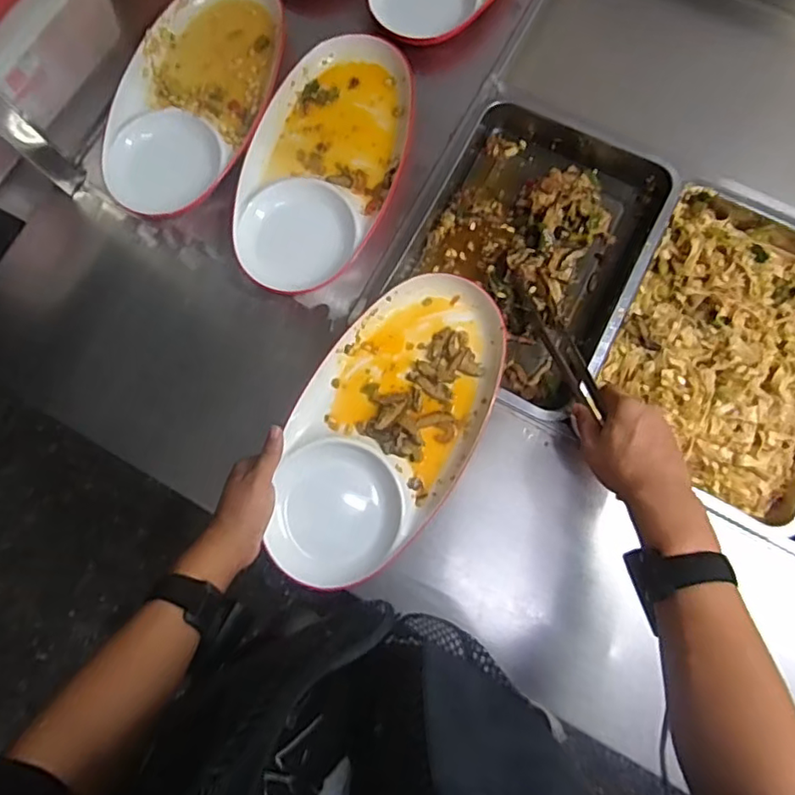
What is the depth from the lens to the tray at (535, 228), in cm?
69.4
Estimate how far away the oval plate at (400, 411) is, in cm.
61.1
